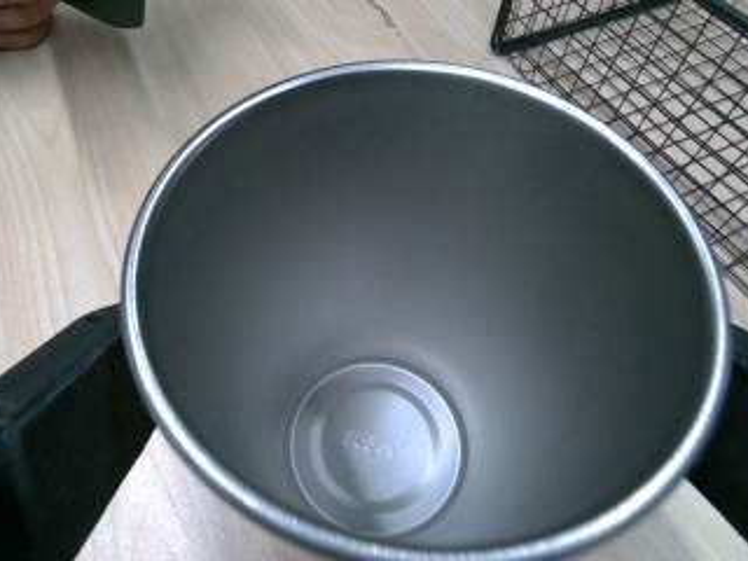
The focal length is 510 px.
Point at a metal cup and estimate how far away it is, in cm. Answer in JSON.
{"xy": [424, 298], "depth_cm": 11.7}
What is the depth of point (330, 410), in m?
0.126
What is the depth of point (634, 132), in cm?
25.0
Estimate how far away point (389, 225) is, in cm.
10.5
